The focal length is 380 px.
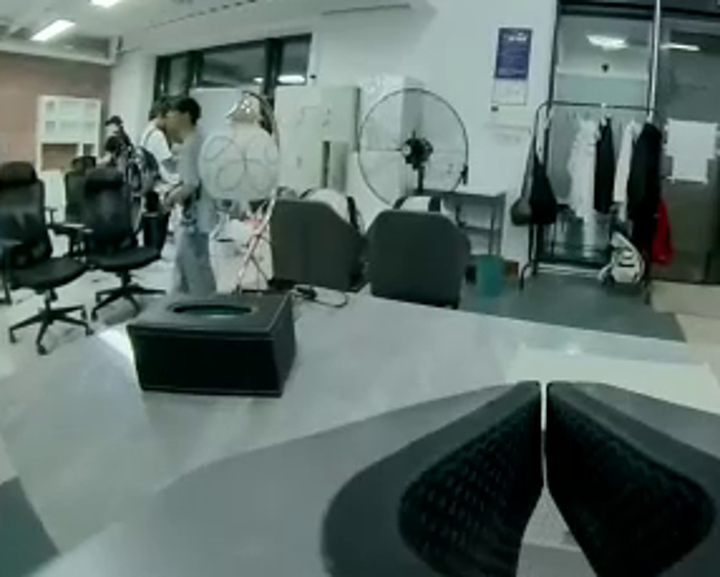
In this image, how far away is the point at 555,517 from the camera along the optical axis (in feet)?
0.981

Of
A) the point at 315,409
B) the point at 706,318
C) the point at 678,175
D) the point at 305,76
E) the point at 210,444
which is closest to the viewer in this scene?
the point at 210,444

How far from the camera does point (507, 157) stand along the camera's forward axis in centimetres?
280.7

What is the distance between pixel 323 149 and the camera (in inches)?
123.70

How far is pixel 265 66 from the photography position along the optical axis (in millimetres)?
4192

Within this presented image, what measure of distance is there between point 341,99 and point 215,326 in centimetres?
295.6

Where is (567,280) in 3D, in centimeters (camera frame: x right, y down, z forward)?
(167.9, -0.8, 286.3)

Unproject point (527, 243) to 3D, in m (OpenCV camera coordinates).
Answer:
(1.334, -0.342, 2.904)

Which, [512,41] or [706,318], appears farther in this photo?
[512,41]

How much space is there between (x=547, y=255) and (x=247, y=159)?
9.975 feet

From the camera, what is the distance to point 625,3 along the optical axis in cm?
201.2

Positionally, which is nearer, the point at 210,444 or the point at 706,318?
the point at 210,444

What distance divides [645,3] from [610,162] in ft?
5.018

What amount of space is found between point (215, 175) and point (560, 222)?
300.8 centimetres

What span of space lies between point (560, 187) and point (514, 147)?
54.1 cm

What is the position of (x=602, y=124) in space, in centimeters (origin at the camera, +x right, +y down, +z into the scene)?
(170.8, -118.4, 220.2)

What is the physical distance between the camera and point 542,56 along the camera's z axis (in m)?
2.404

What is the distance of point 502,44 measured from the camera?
8.345 ft

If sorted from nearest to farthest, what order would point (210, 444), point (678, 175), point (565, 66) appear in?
point (210, 444), point (678, 175), point (565, 66)

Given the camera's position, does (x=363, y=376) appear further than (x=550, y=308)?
No

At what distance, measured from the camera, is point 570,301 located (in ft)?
8.160

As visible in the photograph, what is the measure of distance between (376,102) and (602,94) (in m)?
1.935

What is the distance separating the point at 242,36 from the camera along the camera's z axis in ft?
13.151
